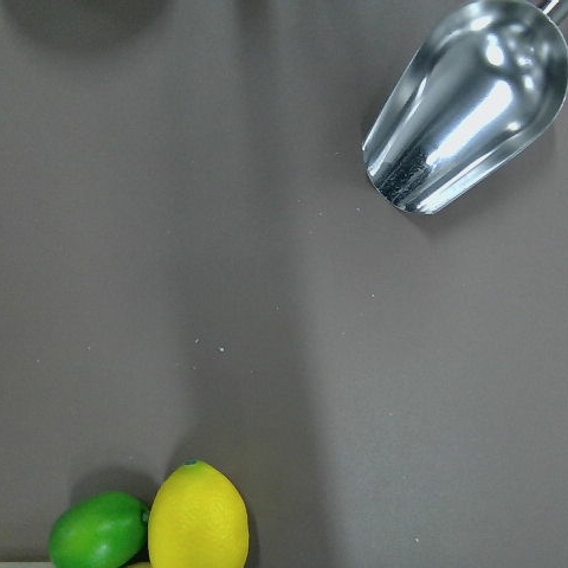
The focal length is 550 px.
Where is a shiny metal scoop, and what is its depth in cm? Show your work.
Location: (481, 89)
Edge pixels: (425, 43), (527, 145)
Size in the image = √((527 − 425)² + (145 − 43)²) = 144 px
Physical size ≈ 9.4 cm
Depth = focal length × physical size ÷ size in the image = 550 × 9.4 ÷ 144 = 35.9 cm
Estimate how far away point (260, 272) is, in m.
0.40
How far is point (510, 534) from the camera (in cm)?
39.3
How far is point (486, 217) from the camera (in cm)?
38.7
